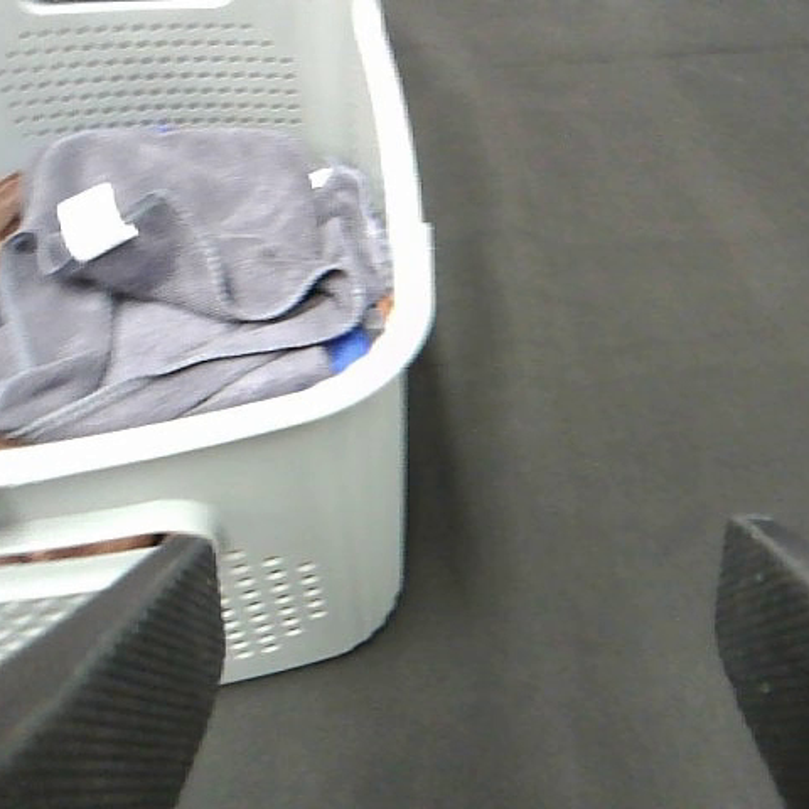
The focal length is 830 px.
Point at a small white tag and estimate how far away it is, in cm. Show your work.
Pixel: (95, 228)
Opposite edges: (79, 193), (108, 250)
Apparent span = sqrt((108 - 79)^2 + (250 - 193)^2) = 64 px
Real span ≈ 2.7 cm
Depth = focal length * real span / apparent span = 830 * 2.7 / 64 = 35.0 cm
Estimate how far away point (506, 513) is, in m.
0.413
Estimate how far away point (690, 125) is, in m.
0.650
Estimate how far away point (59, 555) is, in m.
0.282
